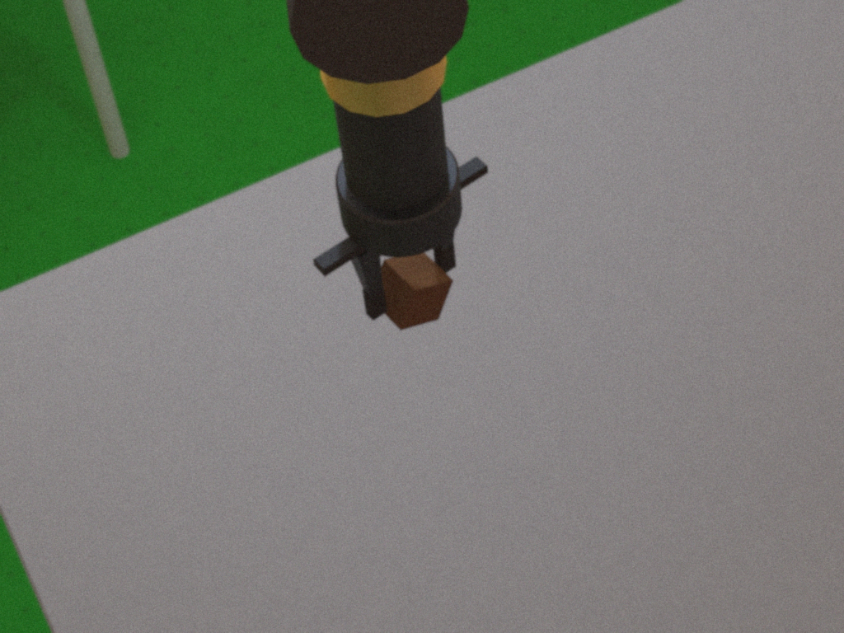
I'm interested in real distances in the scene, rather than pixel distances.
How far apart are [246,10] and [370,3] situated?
210.3 centimetres

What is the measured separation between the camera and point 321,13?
0.74 metres

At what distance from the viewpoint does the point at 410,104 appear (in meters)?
0.81

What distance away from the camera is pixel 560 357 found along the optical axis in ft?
4.04

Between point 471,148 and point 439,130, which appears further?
point 471,148

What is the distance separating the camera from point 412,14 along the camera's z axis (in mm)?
744

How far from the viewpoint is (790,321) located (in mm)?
1237

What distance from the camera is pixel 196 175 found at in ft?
8.52

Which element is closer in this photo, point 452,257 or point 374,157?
point 374,157

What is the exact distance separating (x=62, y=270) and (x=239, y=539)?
270 mm

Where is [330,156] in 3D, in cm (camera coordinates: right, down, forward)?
(-6.9, -12.1, 135.8)

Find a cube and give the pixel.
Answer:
(414, 290)

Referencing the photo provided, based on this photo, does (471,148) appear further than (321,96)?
No

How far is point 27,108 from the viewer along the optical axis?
2.70m

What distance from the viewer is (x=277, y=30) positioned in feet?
9.07

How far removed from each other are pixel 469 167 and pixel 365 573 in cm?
33.3

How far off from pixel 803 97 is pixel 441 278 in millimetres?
516

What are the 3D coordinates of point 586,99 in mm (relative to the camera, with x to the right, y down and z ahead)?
(125, -165, 1374)
